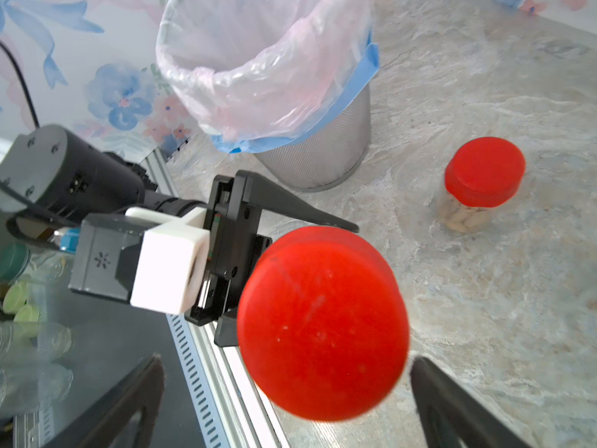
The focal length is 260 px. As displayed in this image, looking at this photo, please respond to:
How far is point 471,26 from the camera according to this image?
0.50 meters

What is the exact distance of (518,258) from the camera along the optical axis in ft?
1.17

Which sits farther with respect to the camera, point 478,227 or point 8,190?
point 478,227

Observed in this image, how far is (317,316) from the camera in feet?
0.30

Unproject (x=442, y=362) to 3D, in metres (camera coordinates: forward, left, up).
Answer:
(0.349, -0.190, -0.172)

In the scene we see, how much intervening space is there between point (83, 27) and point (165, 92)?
0.587 ft

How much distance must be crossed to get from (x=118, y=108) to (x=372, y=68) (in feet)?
1.96

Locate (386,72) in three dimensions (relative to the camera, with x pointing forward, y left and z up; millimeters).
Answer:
(532, -178, 289)

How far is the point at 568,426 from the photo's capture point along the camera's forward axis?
29.4 cm

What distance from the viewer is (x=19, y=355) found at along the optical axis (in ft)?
1.62

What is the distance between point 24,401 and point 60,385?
0.06m

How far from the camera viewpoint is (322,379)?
3.69 inches

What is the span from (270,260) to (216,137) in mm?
284

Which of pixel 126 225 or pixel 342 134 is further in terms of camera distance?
pixel 342 134

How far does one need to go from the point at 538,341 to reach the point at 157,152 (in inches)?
33.59

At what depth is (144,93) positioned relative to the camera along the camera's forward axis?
60.7 centimetres

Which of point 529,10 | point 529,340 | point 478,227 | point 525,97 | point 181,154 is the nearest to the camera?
point 529,340

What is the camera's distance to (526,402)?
1.017 feet

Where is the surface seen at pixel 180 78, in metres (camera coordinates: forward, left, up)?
(0.264, 0.123, 0.141)

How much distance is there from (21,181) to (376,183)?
43.9cm

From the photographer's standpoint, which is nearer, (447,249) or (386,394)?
(386,394)

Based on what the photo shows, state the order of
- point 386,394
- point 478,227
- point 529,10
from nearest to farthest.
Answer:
point 386,394 → point 478,227 → point 529,10

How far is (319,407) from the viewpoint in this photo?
0.09 m
